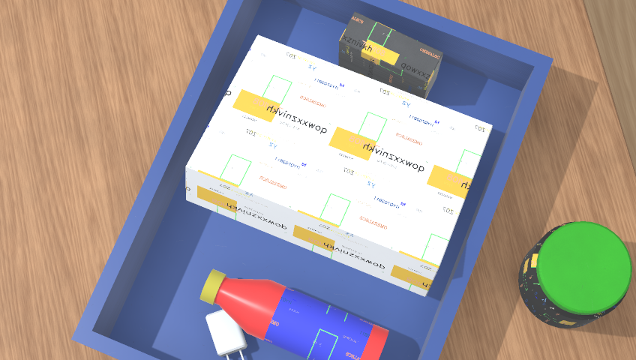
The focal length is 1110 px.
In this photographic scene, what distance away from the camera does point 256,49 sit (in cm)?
103.7

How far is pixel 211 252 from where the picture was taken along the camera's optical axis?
1.05 meters

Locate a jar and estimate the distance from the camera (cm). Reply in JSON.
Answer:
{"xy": [575, 274], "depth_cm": 95.3}

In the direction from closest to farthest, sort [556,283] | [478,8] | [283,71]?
1. [556,283]
2. [283,71]
3. [478,8]

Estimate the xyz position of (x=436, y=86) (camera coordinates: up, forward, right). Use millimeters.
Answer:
(91, 1091, 116)

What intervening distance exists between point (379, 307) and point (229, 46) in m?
0.28

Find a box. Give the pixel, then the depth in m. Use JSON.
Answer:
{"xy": [388, 56], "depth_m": 1.023}

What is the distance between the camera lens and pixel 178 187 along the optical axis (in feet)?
3.51

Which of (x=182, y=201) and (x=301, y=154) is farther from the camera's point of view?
(x=182, y=201)

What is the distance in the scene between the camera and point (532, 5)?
1.11m

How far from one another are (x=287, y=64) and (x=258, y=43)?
0.116 feet

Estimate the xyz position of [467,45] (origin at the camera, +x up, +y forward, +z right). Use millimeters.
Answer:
(125, 1035, 139)

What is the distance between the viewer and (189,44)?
1.11 m

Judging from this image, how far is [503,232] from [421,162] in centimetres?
12.5

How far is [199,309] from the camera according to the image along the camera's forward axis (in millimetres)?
1042

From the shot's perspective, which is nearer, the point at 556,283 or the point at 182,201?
the point at 556,283

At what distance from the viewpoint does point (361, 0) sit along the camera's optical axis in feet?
3.40

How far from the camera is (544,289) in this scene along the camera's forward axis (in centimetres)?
95.8

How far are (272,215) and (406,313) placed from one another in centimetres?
16.5
